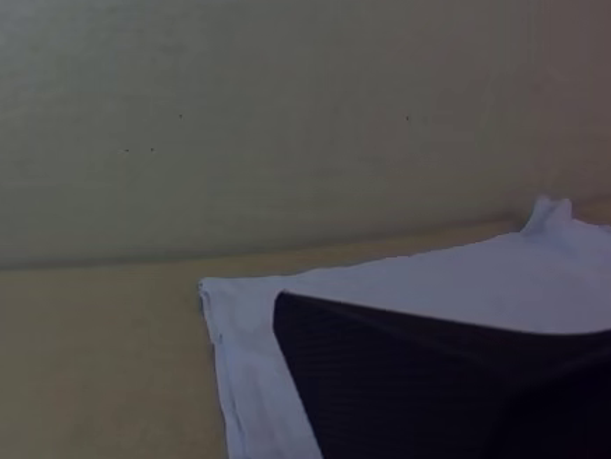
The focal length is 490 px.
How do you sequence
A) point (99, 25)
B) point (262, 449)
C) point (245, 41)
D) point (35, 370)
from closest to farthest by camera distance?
point (262, 449) → point (35, 370) → point (99, 25) → point (245, 41)

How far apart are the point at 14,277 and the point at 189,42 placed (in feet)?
1.119

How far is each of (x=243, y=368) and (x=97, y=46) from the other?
392mm

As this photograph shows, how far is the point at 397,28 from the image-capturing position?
0.586 metres

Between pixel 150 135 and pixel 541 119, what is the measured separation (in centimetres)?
59.2

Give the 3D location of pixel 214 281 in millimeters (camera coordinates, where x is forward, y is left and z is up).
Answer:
(471, 88, -52)

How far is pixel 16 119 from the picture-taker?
1.572 ft

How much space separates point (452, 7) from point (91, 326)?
59.3 cm

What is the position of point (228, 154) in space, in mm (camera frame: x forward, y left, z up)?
(566, 91, 89)

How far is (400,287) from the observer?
472mm

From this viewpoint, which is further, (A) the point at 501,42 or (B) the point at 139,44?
(A) the point at 501,42

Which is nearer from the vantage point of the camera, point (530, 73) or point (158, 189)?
point (158, 189)

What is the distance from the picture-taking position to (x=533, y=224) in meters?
0.628

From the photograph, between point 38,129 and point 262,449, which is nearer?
point 262,449

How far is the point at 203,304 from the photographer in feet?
1.461

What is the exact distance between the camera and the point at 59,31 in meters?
0.466

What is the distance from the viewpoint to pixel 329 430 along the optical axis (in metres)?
0.090

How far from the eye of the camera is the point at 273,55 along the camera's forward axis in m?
0.549

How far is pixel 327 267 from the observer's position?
1.749 feet

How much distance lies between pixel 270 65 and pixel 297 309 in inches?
19.51

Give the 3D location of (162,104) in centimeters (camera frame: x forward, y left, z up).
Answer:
(52.7, 16.1, 14.5)

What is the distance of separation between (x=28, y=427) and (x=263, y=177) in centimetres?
40.0

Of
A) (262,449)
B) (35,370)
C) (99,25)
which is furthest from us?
(99,25)
